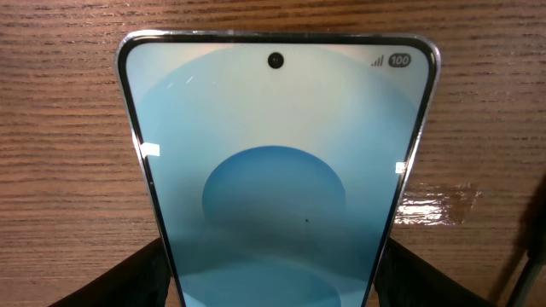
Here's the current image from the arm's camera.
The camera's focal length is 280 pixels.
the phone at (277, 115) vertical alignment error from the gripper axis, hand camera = up 1.9 inches
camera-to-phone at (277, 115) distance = 3.0 inches
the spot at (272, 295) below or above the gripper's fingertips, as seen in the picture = below
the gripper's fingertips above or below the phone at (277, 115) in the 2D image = below
